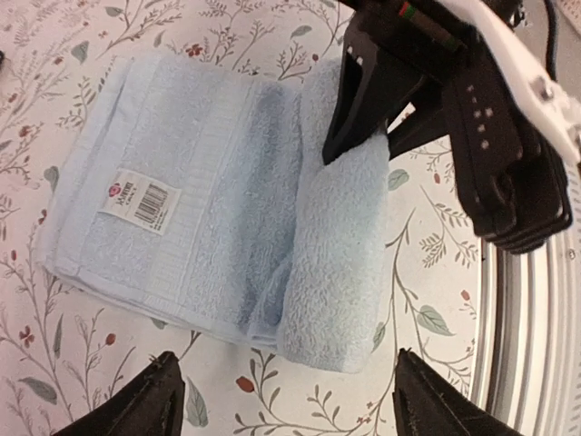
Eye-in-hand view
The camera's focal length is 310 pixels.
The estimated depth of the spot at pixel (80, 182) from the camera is 18cm.
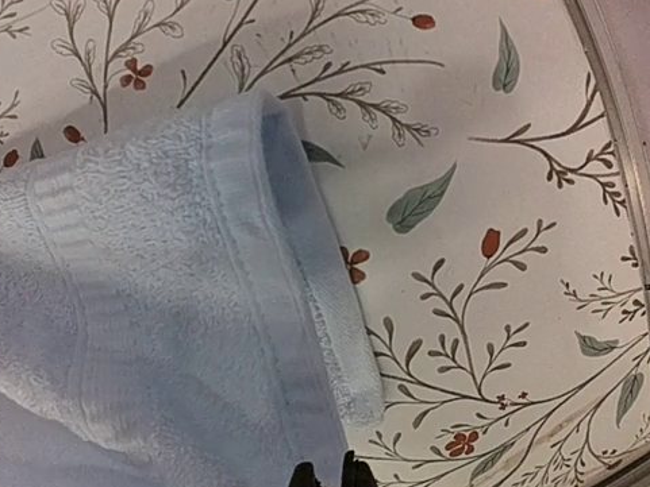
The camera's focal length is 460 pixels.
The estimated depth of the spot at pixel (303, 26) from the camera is 14cm.
